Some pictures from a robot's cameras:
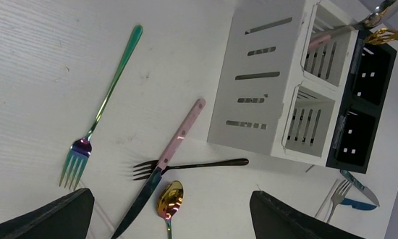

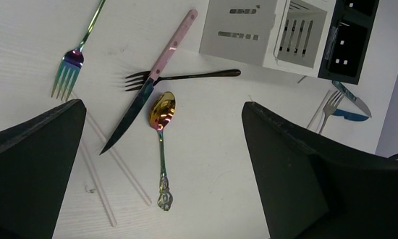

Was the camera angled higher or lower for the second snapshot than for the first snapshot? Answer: lower
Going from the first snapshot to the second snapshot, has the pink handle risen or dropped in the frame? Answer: risen
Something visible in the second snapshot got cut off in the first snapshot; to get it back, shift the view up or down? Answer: down
